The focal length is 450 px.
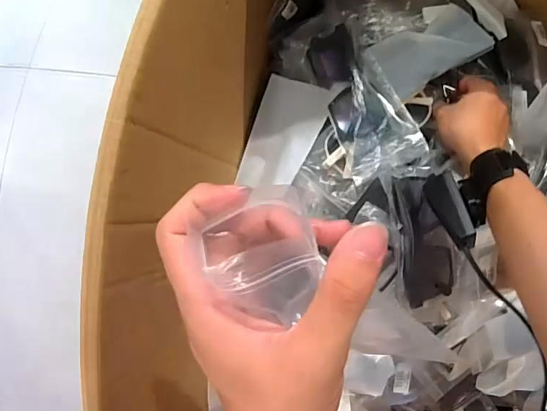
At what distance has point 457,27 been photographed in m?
0.45

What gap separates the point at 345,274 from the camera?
166 mm

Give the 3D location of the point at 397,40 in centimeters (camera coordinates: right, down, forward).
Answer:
(12.8, -18.4, 45.9)

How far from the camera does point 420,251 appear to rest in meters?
0.44

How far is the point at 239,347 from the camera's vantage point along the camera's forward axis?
0.18 metres

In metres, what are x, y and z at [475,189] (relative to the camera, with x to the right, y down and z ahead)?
(0.177, -0.016, 0.367)

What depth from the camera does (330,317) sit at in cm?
16.6

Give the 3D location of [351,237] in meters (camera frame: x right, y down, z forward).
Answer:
(0.030, 0.012, 0.170)

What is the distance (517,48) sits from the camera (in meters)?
0.46

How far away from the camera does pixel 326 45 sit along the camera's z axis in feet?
1.59

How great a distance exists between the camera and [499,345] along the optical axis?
1.497 feet

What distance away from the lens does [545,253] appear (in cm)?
26.3
